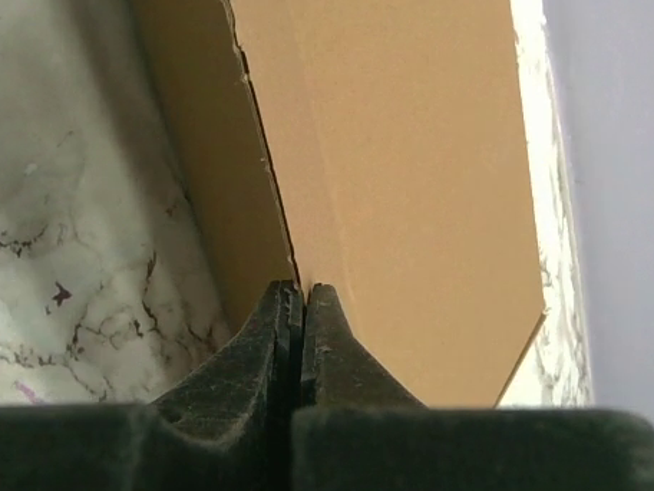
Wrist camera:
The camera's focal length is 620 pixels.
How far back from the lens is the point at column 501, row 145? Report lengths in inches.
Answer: 11.7 in, roughly.
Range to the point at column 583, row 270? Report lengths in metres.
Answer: It's roughly 0.695 m from the lens.
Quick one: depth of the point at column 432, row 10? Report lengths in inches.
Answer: 9.1 in, roughly.
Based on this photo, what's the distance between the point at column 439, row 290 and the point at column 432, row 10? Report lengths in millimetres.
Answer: Somewhere around 109 mm.
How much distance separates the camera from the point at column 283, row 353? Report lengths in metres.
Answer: Depth: 0.103 m.
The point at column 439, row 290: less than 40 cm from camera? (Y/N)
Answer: Y.
